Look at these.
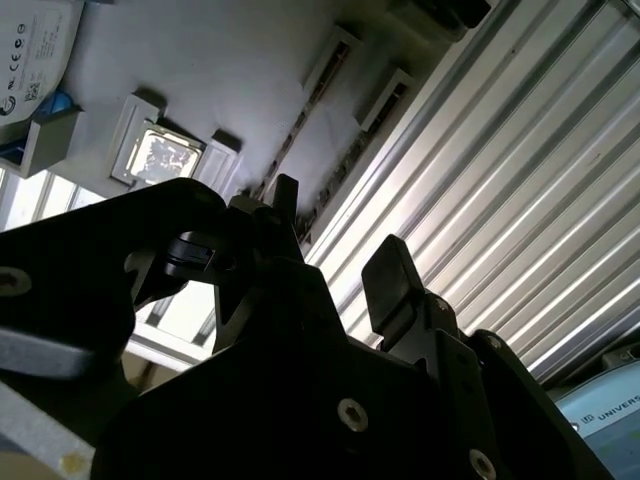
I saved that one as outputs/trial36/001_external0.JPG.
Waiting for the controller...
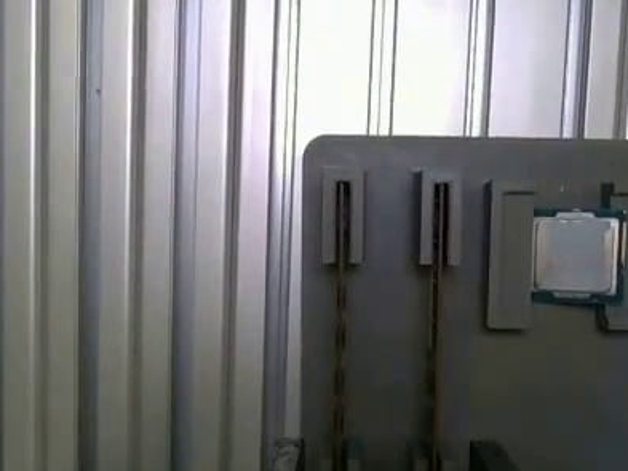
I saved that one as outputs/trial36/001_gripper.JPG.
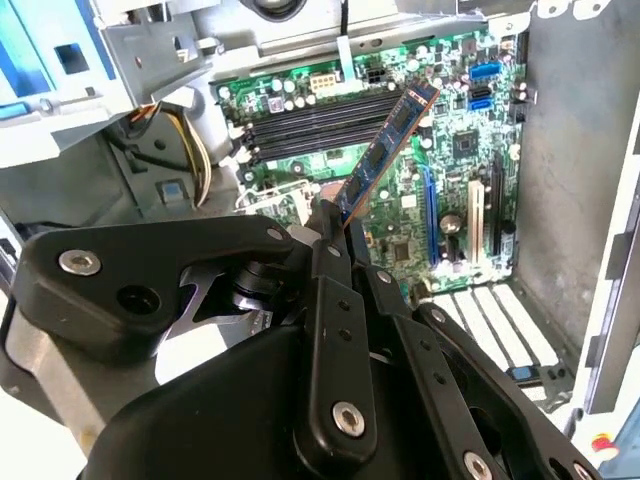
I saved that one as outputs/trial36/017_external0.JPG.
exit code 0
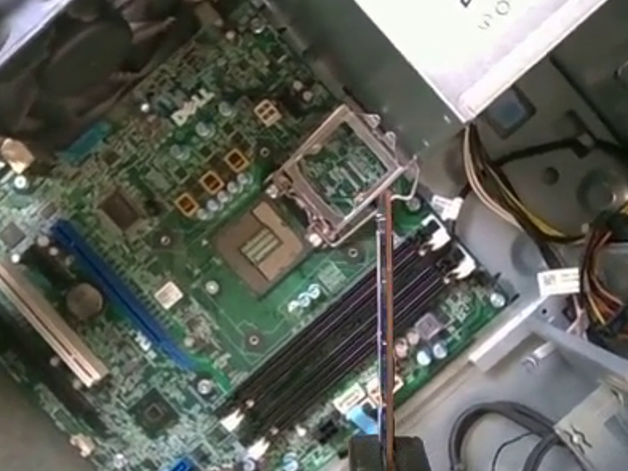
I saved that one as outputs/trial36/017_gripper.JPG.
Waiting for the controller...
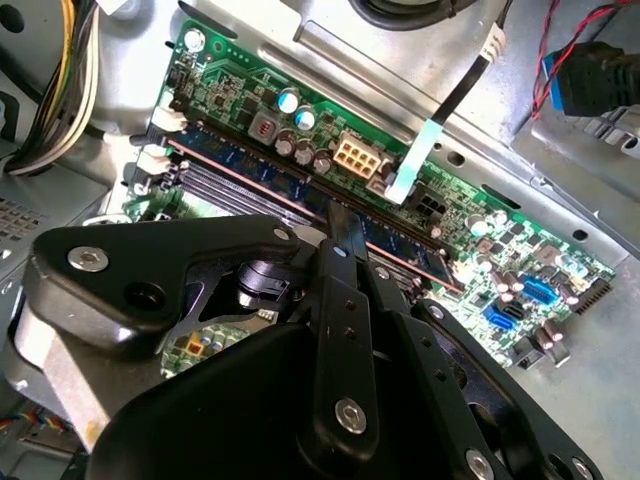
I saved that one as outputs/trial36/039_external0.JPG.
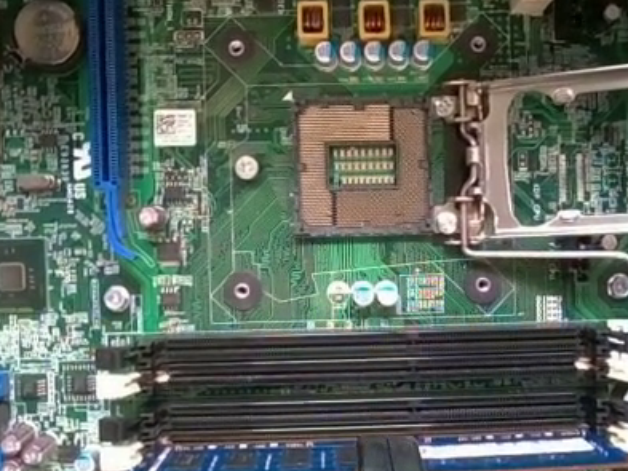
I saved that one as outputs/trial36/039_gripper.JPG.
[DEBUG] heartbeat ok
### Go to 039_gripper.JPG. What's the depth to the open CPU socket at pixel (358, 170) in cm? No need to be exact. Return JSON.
{"result_cm": 20}

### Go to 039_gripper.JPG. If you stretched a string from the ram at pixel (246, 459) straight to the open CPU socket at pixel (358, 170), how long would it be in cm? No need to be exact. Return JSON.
{"result_cm": 9}

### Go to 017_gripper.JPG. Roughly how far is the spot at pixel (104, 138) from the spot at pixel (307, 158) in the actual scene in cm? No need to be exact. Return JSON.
{"result_cm": 11}

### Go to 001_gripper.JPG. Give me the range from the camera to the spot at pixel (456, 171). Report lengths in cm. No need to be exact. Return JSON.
{"result_cm": 25}

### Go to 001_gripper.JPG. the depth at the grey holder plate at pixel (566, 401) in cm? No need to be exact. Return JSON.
{"result_cm": 25}

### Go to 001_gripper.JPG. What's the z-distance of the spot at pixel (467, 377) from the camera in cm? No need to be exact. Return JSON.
{"result_cm": 25}

